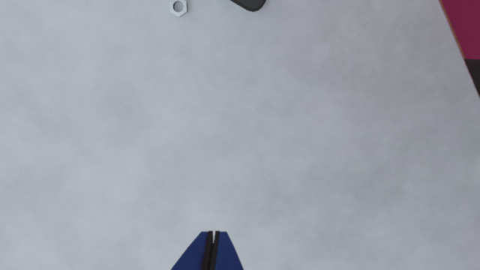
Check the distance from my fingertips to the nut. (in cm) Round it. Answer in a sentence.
I estimate 19 cm.
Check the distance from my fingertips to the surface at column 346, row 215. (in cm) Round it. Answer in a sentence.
I estimate 22 cm.
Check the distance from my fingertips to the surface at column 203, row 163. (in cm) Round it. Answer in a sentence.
I estimate 17 cm.
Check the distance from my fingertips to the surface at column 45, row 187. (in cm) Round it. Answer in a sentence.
I estimate 24 cm.
